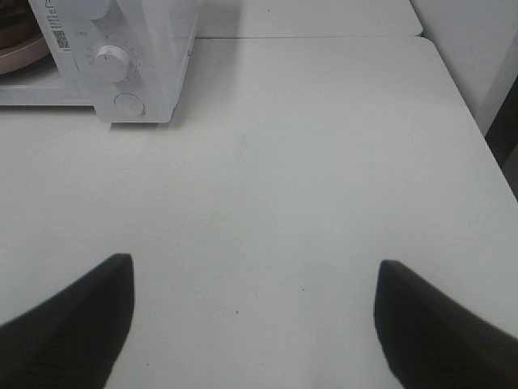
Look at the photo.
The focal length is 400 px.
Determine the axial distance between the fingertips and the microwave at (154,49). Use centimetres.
37.9 centimetres
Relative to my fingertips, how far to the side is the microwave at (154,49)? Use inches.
4.3 inches left
